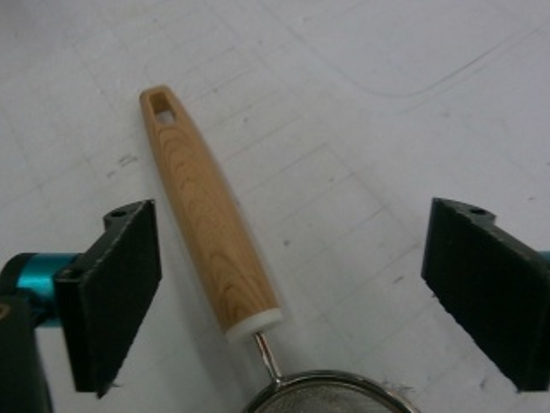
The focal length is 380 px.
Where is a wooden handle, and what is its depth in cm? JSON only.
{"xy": [231, 272], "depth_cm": 12.6}
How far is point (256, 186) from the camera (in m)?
0.164
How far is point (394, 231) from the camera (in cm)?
15.1
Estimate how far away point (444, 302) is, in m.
0.095
